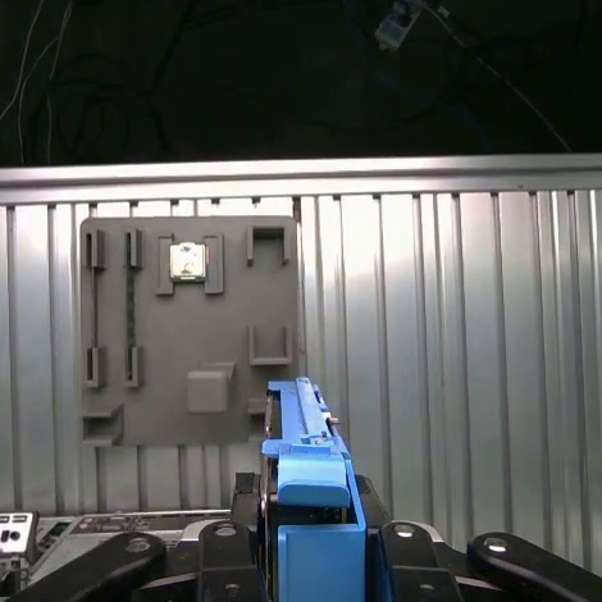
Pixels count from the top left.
Does the width of the grey fixture plate near (x=187, y=327) exceed 0.1 meters? Return a boolean.
true
Which side of the image should the grey fixture plate near (x=187, y=327) move toward to become horizontally centred?
right
